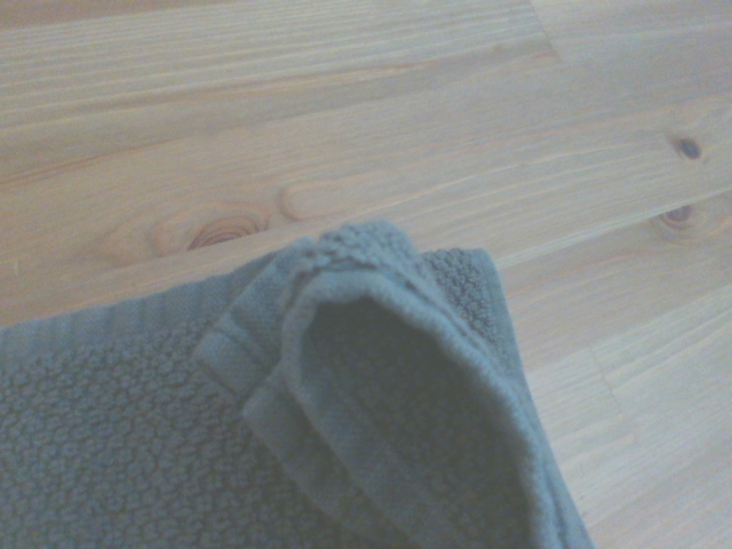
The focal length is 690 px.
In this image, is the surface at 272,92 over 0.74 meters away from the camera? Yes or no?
No.
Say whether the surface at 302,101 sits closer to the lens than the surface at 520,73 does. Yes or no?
Yes.
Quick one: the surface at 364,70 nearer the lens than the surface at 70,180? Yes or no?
No.
